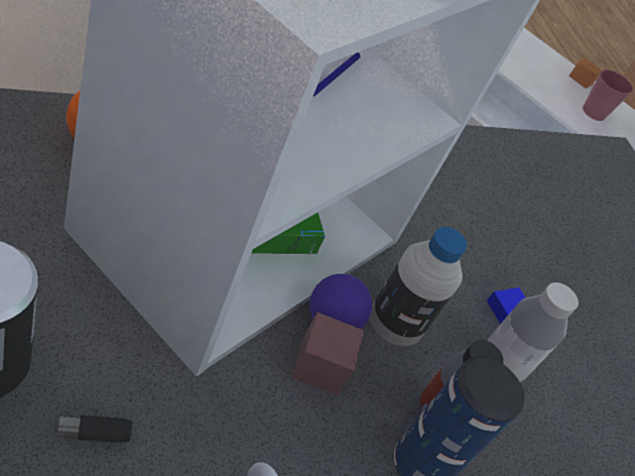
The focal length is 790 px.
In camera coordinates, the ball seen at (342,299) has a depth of 692 millimeters.
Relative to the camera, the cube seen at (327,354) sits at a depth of 660 millimeters.
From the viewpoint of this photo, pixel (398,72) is 732 millimeters away.
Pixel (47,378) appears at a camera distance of 618 millimeters.
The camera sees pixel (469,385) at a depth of 569 millimeters.
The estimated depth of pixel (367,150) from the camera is 645 millimeters.
